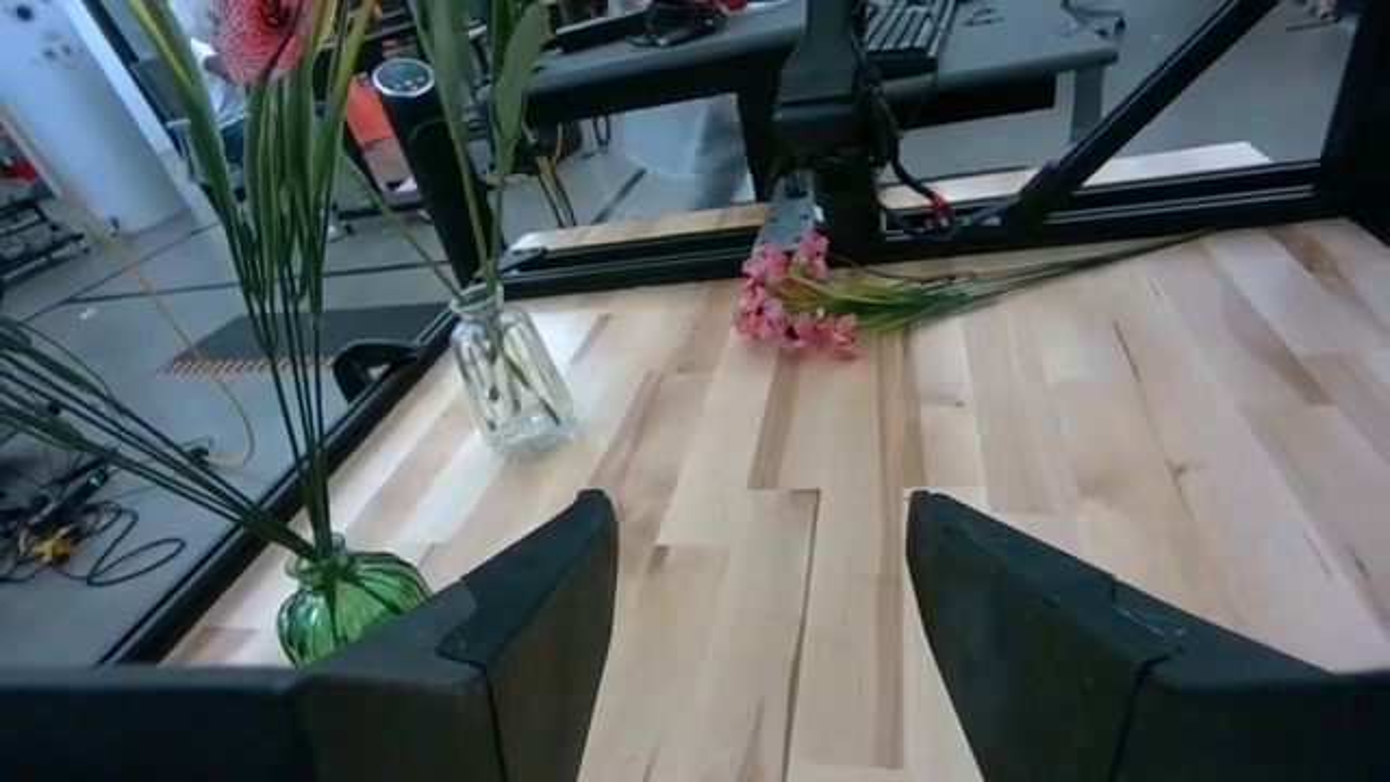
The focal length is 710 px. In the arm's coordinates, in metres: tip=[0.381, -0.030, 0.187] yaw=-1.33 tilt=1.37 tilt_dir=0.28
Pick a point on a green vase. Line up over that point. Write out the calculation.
Green vase: pixel (359, 587)
Going straight down, the gripper lands: below the image
Error right in the image ~ -0.199 m
Error up in the image ~ 0.147 m
Image right, in the arm's axes = (cos(yaw), sin(yaw)) = (cos(-1.33), sin(-1.33)) = (0.238, -0.971)
Image up, in the arm's axes = (-sin(yaw), cos(yaw)) = (0.971, 0.238)
Move = error right * image right + error up * image up = -0.199 * (0.238, -0.971) + 0.147 * (0.971, 0.238) = (0.095, 0.228) m
Target = tip + move = (0.381, -0.030) + (0.095, 0.228) = (0.476, 0.198) m
Length of the move = sqrt(0.095**2 + 0.228**2) = 0.247 m
Lined up before moving (within 0.02 m)? 0.247 >= 0.02, so no
